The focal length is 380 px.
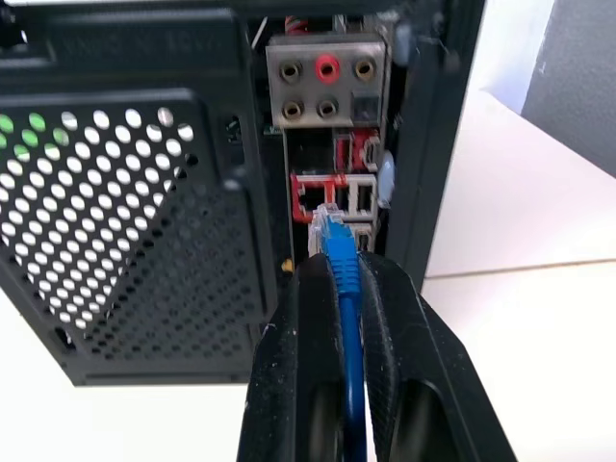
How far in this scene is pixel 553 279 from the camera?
0.276 m

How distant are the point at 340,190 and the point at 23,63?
4.48 inches

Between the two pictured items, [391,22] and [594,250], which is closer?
[391,22]

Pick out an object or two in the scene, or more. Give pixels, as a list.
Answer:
- blue ethernet cable [348, 317]

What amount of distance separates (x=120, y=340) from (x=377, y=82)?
17.9cm

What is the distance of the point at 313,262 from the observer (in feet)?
0.274

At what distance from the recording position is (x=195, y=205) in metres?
0.151

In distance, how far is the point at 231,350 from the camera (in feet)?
0.690

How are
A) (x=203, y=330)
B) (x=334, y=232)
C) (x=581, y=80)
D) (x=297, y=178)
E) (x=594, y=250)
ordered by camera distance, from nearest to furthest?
(x=334, y=232)
(x=297, y=178)
(x=203, y=330)
(x=594, y=250)
(x=581, y=80)

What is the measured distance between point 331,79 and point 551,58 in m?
0.594

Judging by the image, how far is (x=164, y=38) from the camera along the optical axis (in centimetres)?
11.5

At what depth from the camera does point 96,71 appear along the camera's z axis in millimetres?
120

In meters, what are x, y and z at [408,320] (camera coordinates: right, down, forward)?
(0.019, 0.016, 0.067)

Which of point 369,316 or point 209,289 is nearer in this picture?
point 369,316

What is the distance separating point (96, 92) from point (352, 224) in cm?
10.5

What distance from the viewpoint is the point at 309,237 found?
151mm

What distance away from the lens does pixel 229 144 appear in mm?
137

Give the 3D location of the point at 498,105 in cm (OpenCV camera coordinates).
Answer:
(28.9, -18.6, 55.8)
